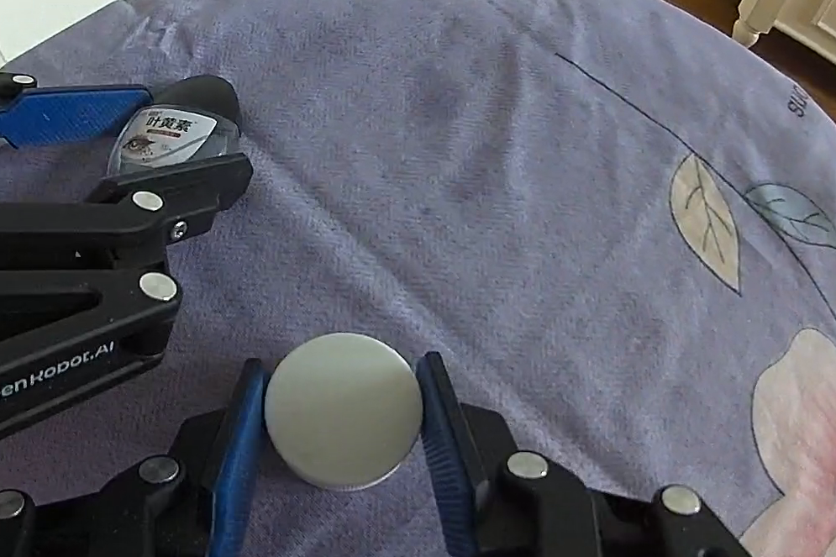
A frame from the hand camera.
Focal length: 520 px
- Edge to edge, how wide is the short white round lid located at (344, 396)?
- 33 millimeters
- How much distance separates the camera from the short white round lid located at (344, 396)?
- 103 millimeters
